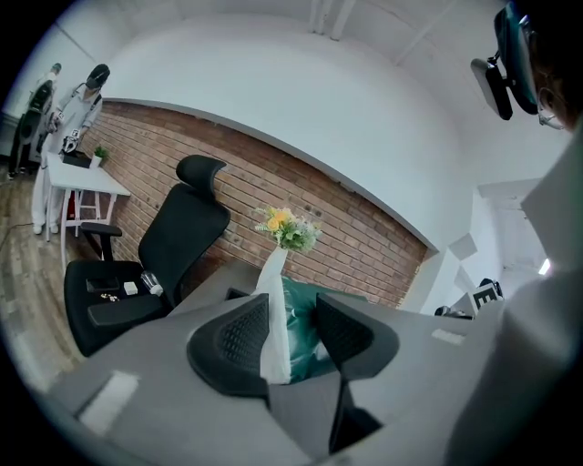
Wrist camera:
Q: Tell me the distance from the viewpoint to the point at (197, 249).
Options: 13.8 centimeters | 26.6 centimeters | 99.1 centimeters | 51.3 centimeters
A: 51.3 centimeters
Q: I'm trying to figure out if the point at (366, 231) or the point at (279, 112) is closer to the camera. Which?
Options: the point at (279, 112) | the point at (366, 231)
A: the point at (279, 112)
Q: camera to the point at (373, 174) longer than camera to the point at (180, 307)?
Options: No | Yes
A: Yes
